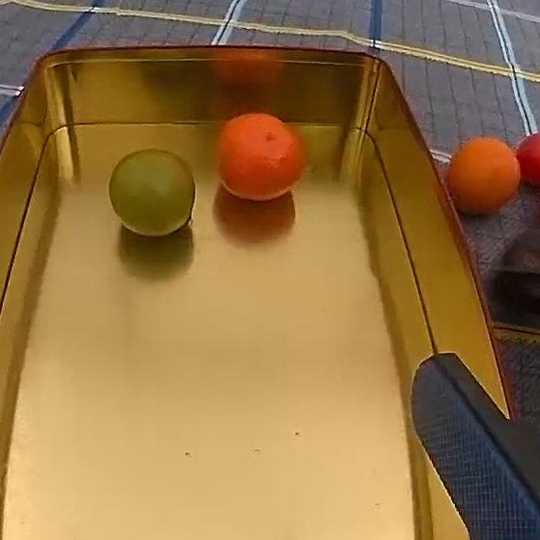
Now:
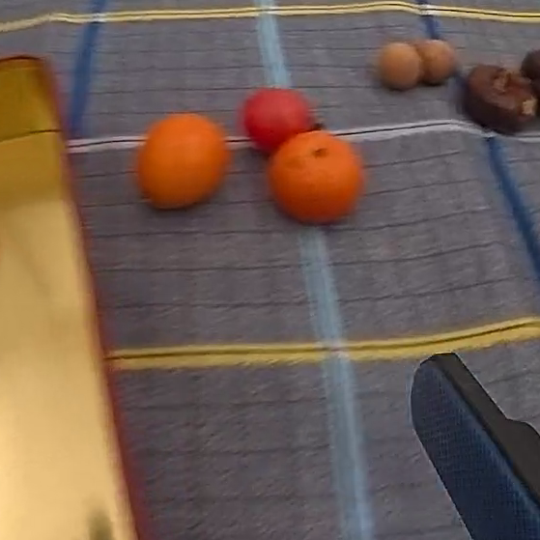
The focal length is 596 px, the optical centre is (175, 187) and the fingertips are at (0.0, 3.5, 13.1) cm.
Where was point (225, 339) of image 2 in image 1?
[509, 321]
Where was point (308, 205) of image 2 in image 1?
out of view
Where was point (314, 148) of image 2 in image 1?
out of view
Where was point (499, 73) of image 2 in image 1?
out of view
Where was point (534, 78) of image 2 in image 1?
out of view
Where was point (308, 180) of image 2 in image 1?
out of view
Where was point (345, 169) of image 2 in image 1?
out of view
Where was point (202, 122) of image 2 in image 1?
[502, 146]
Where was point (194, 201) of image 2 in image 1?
[491, 209]
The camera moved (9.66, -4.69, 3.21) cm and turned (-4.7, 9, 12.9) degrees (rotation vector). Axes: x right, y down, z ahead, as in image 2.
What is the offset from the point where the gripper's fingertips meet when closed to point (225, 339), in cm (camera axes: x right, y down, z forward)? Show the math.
Same point in image 1: (509, 321)
Lens distortion: too large to triangulate
Depth by eye ≈ 21.6 cm
Right of the camera ≈ 1.9 cm
Down from the camera ≈ 5.7 cm
From the fingertips = (right, down, depth) − fingertips = (1.9, 5.7, 21.6) − (0.0, 3.5, 13.1) = (1.9, 2.2, 8.5) cm
Between the fingers? no
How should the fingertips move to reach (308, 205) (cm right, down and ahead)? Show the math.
Same point in image 1: out of view, so can't triangulate
Depth by eye ≈ 23.4 cm
Right of the camera = (x − centre x) × depth ÷ focal length = (308 − 175) × 23.4 ÷ 596 = 5.2 cm
Down from the camera = (y − centre y) × depth ÷ focal length = (205 − 187) × 23.4 ÷ 596 = 0.7 cm
From the fingertips = (right, down, depth) − fingertips = (5.2, 0.7, 23.4) − (0.0, 3.5, 13.1) = (5.2, -2.8, 10.3) cm
Between the fingers? no
